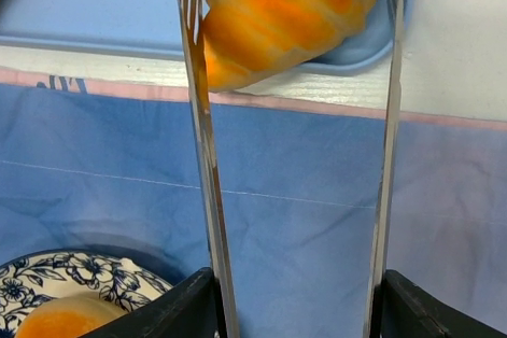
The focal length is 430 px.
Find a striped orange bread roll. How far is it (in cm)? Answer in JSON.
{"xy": [280, 14], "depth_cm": 18.3}
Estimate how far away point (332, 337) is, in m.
0.253
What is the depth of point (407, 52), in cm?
22.4
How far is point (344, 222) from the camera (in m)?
0.241
